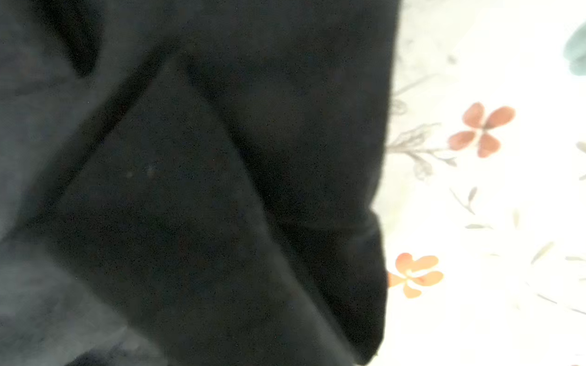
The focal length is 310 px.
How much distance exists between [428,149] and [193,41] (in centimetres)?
6.7

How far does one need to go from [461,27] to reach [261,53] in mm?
46

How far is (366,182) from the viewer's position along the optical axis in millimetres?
89

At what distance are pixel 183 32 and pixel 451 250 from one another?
0.10 metres

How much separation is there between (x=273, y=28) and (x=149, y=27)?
0.03m

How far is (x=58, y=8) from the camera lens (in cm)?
6.0

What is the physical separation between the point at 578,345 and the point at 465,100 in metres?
0.10

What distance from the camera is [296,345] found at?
7.2 centimetres

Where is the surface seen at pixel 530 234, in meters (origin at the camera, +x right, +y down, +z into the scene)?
(0.068, 0.014, 0.106)

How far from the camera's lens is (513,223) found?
4.09 inches

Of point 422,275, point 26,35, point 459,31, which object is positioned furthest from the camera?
point 422,275

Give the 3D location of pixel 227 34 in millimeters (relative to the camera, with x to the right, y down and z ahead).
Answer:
(-15, -32, 70)

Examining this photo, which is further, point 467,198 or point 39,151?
point 467,198

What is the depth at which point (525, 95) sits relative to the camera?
0.09m

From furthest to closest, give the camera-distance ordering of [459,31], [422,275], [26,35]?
1. [422,275]
2. [459,31]
3. [26,35]

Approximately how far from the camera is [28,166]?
0.238 ft

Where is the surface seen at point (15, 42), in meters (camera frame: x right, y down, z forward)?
(-0.062, -0.030, 0.059)

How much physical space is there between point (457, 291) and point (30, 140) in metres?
0.14

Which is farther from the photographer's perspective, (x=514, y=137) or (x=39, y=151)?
(x=514, y=137)

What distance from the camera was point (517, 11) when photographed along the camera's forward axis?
7.9cm

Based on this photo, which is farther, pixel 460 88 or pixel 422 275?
pixel 422 275

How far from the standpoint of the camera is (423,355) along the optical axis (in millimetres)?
127

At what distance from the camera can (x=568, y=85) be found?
8.8 cm
